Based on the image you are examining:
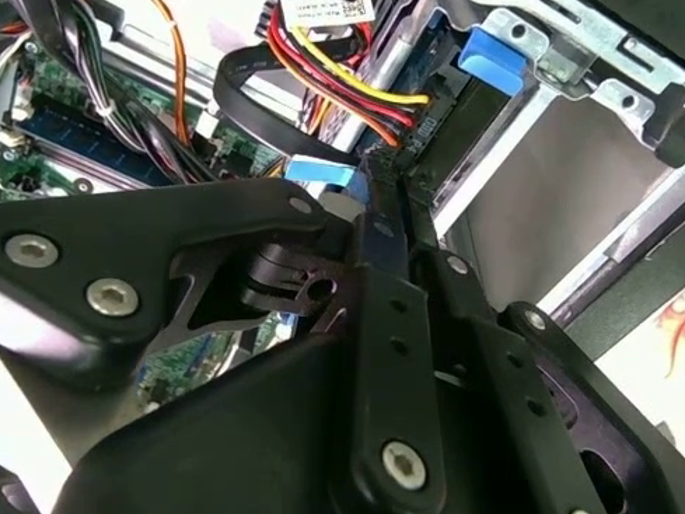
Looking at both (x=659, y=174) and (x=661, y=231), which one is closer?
(x=661, y=231)

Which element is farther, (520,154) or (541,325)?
(520,154)

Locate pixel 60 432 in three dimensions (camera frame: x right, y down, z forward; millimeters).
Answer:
(-33, 21, 66)

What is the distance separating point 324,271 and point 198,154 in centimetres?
17.8

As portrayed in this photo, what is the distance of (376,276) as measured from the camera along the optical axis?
0.319ft

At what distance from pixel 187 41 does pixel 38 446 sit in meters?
0.268

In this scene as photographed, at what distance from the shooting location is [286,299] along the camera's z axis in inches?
4.44

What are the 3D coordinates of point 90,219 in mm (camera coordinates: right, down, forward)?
(-37, -6, 81)

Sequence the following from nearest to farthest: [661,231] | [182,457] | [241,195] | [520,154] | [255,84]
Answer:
[182,457] < [241,195] < [661,231] < [520,154] < [255,84]

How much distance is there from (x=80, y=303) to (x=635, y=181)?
0.578 feet

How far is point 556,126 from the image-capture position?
0.821ft

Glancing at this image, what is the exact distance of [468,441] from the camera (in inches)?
3.22

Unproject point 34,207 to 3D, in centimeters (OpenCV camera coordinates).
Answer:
(-4.4, -0.7, 7.8)

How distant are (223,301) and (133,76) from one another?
237 millimetres

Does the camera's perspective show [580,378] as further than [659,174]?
No

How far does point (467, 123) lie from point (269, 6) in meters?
0.066

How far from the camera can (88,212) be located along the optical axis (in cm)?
8.2

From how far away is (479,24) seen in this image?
0.132m

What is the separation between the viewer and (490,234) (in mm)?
269

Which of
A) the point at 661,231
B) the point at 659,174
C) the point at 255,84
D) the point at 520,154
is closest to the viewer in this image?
the point at 661,231

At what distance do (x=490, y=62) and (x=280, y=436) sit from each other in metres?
0.105

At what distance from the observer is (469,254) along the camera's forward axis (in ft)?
0.919

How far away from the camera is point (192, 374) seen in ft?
1.287
